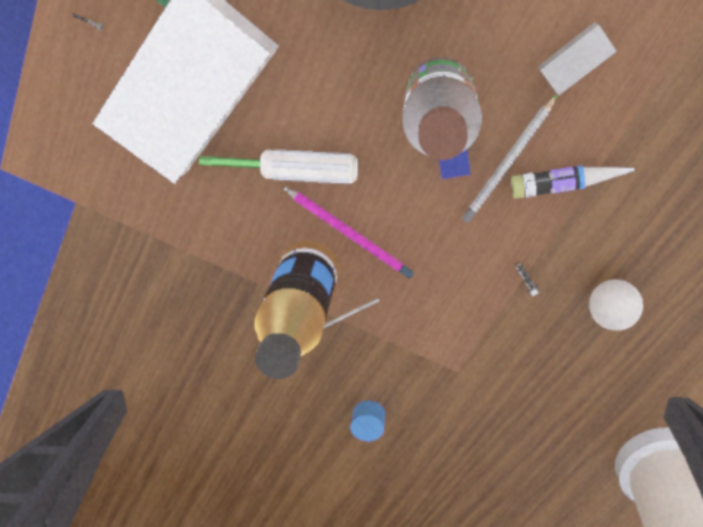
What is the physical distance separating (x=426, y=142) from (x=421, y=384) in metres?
0.301

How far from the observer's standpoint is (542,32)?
0.469 meters

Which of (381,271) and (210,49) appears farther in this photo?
(381,271)

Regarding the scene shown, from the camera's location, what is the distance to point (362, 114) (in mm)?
512

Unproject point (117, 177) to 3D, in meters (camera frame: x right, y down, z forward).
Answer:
(-0.194, -0.071, 0.560)

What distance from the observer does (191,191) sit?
558mm

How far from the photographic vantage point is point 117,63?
1.691 ft

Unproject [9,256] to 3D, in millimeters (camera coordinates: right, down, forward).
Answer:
(-784, -15, 1561)

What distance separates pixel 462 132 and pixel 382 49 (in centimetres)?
13.5

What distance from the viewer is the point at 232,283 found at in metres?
0.596

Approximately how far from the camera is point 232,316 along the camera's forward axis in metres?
0.613

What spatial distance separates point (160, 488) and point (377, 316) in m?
0.329

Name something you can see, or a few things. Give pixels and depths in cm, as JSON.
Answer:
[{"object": "box", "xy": [185, 84], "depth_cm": 48.2}, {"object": "block", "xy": [456, 166], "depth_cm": 49.9}, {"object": "bottle", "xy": [441, 109], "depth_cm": 38.9}, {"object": "pencil", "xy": [508, 160], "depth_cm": 50.8}, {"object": "marker", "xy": [561, 180], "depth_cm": 50.0}, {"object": "screwdriver", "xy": [295, 166], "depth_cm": 51.2}]

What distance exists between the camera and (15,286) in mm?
1597

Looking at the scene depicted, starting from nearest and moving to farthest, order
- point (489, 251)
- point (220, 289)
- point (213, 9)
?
point (213, 9) < point (489, 251) < point (220, 289)

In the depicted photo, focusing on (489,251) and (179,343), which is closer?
(489,251)

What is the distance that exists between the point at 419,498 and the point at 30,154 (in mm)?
499

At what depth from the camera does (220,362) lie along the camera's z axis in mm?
638
